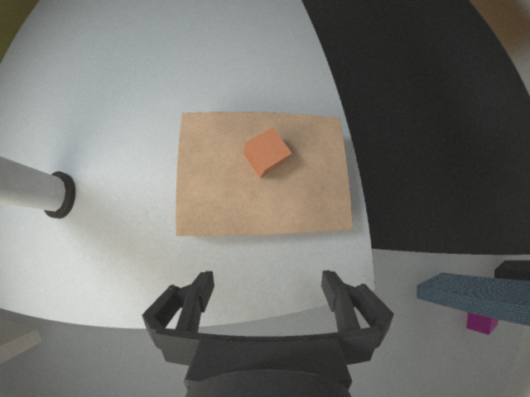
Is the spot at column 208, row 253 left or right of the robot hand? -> Left
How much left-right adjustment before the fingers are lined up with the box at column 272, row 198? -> 6 mm to the right
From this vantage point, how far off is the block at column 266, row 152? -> 249 mm
